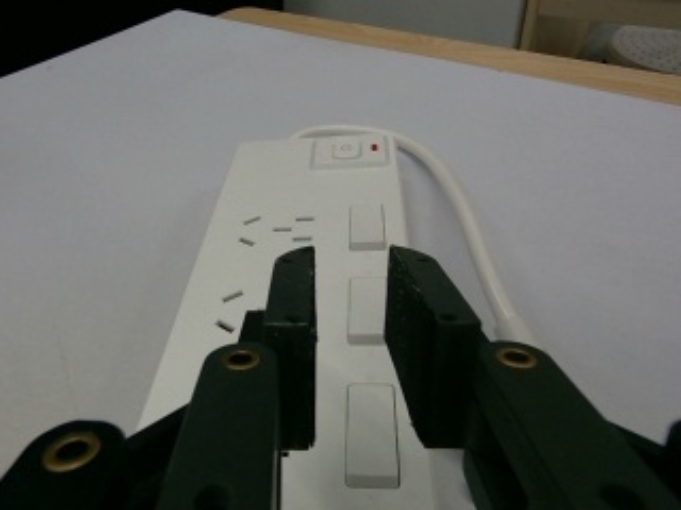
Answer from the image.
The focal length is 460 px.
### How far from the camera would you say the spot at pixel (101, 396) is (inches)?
6.6 inches

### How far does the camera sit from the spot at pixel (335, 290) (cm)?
16.7 centimeters

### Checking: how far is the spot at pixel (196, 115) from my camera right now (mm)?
333 millimeters

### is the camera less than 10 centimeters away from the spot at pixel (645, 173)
No

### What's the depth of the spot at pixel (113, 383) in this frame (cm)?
17.2 centimeters

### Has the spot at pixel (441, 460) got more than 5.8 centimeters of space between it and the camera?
Yes

